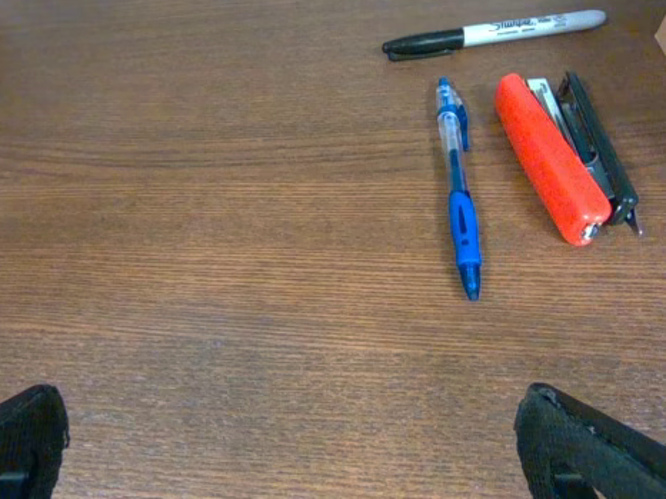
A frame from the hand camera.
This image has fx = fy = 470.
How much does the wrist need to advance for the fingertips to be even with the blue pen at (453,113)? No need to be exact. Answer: Projected onto the approach axis, the distance from the fingertips to the blue pen at (453,113) comes to 19 cm.
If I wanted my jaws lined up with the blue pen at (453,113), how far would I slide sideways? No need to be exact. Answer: The lateral offset of the blue pen at (453,113) from the gripper fingertips is 9 cm to the right.
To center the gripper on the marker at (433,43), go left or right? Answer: The side of the gripper that the marker at (433,43) is on is the right.
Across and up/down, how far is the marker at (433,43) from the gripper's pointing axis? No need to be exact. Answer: The sideways and vertical offset from the gripper's axis to the marker at (433,43) is 9 cm to the right and 6 cm up.
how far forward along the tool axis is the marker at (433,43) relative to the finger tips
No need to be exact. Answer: Along the tool axis, the marker at (433,43) sits beyond the tool tip by 25 cm.
